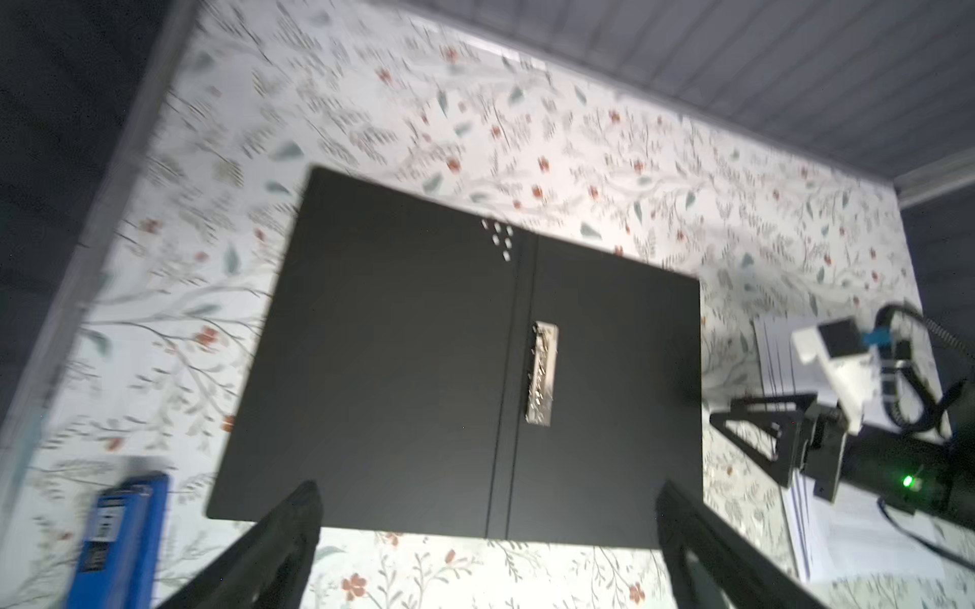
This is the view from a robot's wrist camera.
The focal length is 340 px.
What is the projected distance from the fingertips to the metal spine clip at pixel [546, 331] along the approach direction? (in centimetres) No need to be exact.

27 cm

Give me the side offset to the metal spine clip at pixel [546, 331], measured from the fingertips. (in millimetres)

right: 70 mm

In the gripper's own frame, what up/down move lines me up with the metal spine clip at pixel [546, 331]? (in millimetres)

down: 110 mm

